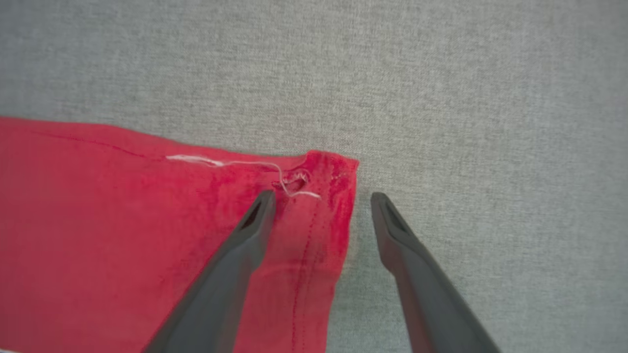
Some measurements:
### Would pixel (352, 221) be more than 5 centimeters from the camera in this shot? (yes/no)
Yes

